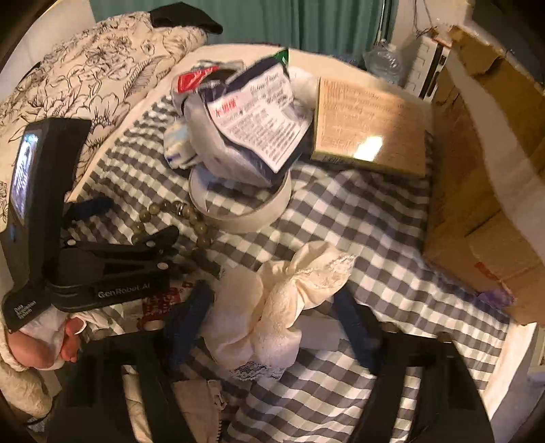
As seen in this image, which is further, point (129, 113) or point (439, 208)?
point (129, 113)

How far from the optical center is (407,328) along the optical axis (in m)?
0.116

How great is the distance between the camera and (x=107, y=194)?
18.2cm

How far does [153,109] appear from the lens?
0.228 metres

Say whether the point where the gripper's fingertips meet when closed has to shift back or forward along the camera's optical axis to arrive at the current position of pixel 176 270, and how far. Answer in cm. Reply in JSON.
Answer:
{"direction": "forward", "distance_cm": 2.4}

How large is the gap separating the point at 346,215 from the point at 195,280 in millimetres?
126

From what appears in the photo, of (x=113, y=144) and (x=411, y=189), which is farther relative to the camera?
(x=113, y=144)

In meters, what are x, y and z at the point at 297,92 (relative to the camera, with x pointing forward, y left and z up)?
(0.176, -0.026, 0.135)

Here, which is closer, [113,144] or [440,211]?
[440,211]

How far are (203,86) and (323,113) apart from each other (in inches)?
3.61

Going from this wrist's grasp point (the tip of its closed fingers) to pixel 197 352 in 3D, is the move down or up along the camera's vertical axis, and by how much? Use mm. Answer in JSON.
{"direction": "down", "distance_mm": 53}

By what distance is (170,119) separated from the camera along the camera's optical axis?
8.66 inches

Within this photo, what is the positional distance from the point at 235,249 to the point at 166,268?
0.181 ft

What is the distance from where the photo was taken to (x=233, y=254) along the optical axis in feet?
0.511

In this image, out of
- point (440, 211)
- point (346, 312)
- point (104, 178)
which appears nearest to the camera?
point (346, 312)

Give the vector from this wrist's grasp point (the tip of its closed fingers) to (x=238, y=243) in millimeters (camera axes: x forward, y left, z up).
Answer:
(30, 27, 26)

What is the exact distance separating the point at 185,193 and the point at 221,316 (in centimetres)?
12.3

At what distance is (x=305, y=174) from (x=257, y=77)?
3.58 inches

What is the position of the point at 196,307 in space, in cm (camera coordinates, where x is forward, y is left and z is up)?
(8.5, 3.4, -3.5)

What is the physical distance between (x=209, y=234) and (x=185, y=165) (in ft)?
0.210

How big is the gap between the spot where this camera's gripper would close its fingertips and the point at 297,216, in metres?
0.056

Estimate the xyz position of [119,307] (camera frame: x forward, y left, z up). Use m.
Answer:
(0.140, 0.135, -0.070)

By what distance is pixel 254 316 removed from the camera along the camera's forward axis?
0.100 m

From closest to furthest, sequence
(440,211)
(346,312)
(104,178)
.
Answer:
(346,312) → (440,211) → (104,178)

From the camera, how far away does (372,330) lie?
0.071 m

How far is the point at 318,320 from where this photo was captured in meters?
0.125

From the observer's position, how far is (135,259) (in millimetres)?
119
